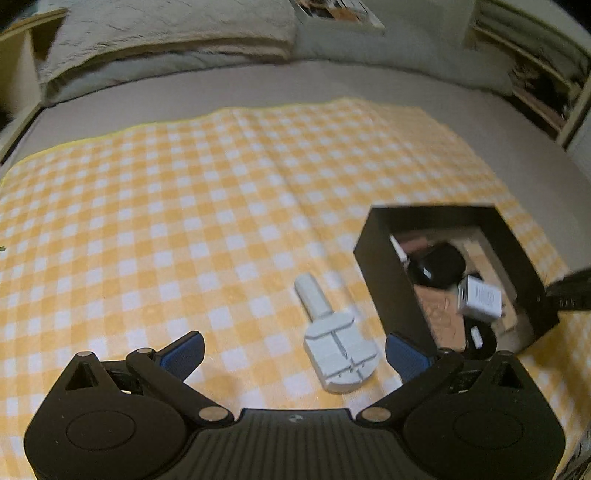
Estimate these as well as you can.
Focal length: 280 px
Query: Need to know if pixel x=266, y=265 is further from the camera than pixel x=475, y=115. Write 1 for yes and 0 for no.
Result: 0
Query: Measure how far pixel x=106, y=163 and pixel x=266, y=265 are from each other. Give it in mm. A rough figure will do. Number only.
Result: 296
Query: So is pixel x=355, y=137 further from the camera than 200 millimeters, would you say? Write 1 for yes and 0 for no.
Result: 1
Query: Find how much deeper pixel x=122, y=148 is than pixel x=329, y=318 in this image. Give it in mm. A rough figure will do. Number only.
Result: 113
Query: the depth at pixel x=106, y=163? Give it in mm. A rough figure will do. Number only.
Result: 317
